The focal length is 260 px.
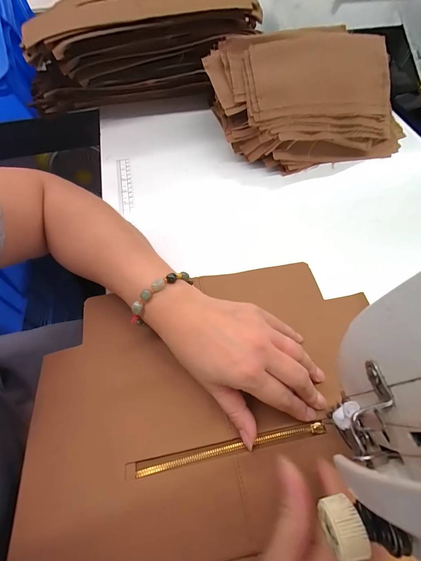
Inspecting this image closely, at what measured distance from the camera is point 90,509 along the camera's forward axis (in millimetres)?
200

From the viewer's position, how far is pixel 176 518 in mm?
200

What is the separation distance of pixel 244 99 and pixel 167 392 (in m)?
0.40

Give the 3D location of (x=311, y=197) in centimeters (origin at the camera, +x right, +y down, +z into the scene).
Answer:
(16.4, -13.4, 42.1)

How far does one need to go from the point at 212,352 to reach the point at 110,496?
0.452 feet

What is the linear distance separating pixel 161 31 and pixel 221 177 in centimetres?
23.5

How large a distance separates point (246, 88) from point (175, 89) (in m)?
0.16

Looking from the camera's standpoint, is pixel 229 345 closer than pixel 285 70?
Yes

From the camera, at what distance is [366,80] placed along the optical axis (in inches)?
14.71

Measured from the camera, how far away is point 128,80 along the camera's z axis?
1.450ft

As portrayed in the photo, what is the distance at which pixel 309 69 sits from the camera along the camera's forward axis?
363mm

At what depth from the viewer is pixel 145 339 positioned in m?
0.28

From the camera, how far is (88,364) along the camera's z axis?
0.27 m

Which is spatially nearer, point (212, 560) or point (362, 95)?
point (212, 560)

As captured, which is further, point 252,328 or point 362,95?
point 362,95

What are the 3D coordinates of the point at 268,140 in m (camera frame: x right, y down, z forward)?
(0.085, -0.203, 0.378)

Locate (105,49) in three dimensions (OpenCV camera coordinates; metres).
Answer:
(-0.158, -0.348, 0.392)

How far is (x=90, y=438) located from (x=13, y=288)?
556 mm

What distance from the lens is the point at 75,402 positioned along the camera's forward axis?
247 mm

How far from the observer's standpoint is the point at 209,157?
0.42 metres

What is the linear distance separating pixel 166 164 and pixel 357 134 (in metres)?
0.30
